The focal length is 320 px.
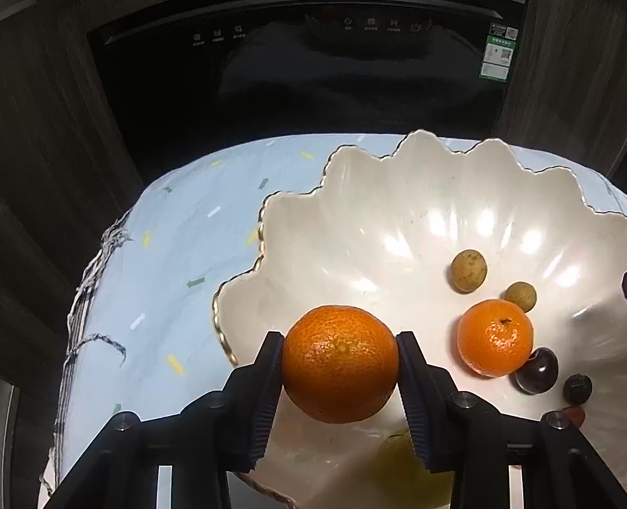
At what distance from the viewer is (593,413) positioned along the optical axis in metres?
0.125

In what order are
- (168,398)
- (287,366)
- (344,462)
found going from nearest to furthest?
1. (287,366)
2. (344,462)
3. (168,398)

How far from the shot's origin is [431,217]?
21.7cm

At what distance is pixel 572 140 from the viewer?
1.283ft

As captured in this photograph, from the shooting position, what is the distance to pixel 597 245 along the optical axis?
0.167 meters

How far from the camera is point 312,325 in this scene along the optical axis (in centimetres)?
10.5

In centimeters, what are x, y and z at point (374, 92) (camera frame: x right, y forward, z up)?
(7.7, 38.3, 21.6)

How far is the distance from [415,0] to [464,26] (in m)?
0.071

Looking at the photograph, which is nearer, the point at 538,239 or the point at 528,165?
the point at 538,239

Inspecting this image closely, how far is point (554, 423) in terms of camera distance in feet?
0.182

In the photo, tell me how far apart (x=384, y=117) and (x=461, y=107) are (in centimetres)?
11.4

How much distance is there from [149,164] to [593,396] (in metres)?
0.619

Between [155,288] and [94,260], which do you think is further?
[94,260]

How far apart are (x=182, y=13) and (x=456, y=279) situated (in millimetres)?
412

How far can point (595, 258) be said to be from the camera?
16.8 cm

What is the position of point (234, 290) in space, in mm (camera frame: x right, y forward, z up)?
(-35, 140, -16)

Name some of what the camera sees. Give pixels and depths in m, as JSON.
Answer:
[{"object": "dark cherry", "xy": [537, 369], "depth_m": 0.141}, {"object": "mandarin", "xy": [339, 364], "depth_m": 0.094}, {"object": "scalloped white bowl", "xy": [396, 196], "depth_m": 0.210}]

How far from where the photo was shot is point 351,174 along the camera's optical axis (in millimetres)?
198
